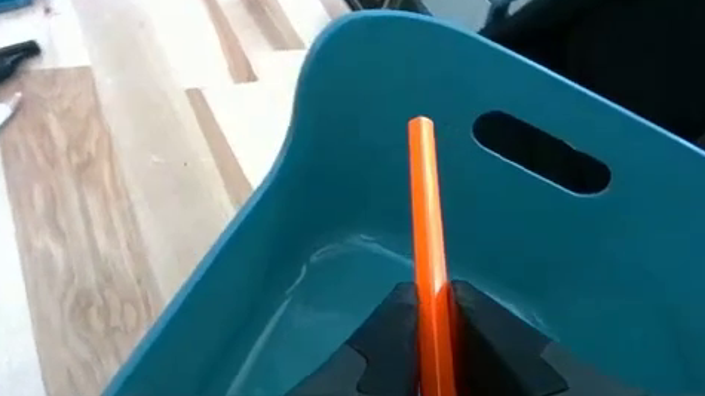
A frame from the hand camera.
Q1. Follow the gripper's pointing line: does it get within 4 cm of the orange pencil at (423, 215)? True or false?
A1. True

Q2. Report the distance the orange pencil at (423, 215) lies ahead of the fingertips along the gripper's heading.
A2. Approximately 0.5 cm

